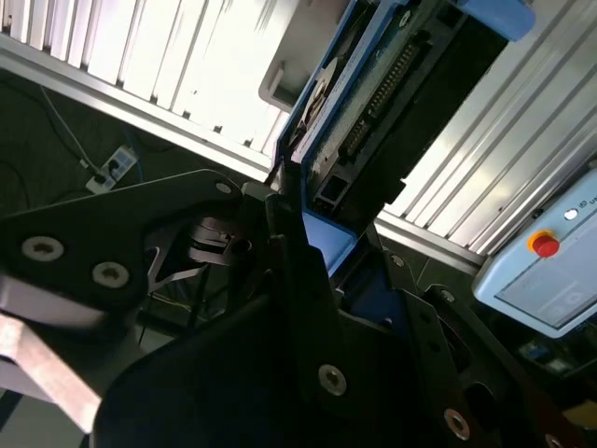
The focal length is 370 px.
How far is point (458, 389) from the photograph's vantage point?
0.080 meters

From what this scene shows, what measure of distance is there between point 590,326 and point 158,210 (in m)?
2.233

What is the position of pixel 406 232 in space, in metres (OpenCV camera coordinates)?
(0.159, 0.017, 0.540)

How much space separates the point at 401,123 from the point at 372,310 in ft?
0.191

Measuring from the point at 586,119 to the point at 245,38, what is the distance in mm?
424

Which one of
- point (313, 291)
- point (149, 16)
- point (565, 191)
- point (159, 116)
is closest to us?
point (313, 291)

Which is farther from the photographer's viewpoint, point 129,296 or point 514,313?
point 514,313

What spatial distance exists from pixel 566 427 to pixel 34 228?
0.125 metres

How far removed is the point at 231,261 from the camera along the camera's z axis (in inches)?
4.47

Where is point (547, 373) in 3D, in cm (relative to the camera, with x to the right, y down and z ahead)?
(129.5, 79.0, 189.2)

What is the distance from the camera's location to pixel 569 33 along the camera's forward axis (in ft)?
1.313

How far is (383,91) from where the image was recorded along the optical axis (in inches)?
4.48

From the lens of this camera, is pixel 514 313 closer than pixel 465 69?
No

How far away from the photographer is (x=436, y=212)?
52.2 centimetres

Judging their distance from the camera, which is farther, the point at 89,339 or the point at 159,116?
the point at 159,116

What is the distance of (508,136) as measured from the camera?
0.463 m

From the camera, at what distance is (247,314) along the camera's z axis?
0.081 metres

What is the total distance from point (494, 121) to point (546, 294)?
0.294 meters

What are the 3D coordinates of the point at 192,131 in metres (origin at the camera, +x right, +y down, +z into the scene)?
(-0.128, -0.111, 0.454)

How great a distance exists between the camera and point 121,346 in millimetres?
70

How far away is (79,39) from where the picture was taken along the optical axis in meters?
0.397

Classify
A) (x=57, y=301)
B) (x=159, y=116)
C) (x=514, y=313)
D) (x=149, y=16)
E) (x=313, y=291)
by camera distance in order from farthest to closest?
(x=514, y=313)
(x=159, y=116)
(x=149, y=16)
(x=313, y=291)
(x=57, y=301)

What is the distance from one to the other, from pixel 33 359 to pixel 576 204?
57.6cm
